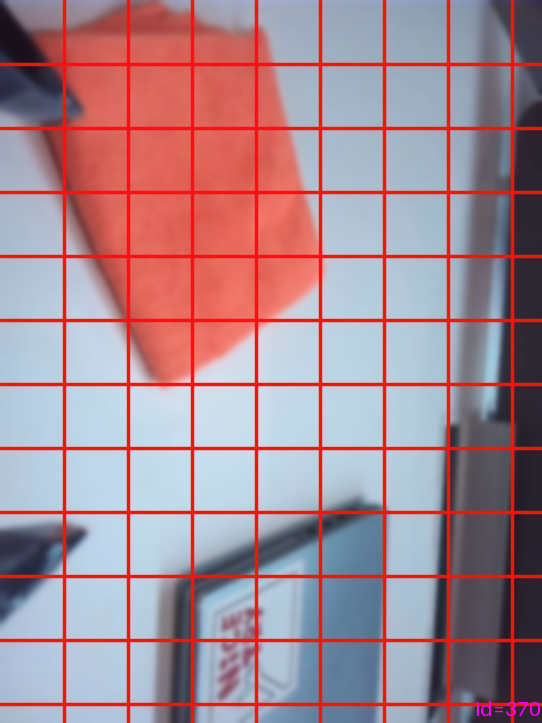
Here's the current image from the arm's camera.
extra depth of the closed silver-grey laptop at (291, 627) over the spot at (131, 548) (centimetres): 8.4
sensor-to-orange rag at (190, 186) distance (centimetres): 25.5
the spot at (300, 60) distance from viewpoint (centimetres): 34.1
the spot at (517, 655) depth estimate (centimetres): 69.1
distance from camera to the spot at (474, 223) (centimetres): 65.0
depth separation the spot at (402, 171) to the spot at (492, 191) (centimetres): 22.6
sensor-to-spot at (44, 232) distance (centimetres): 21.2
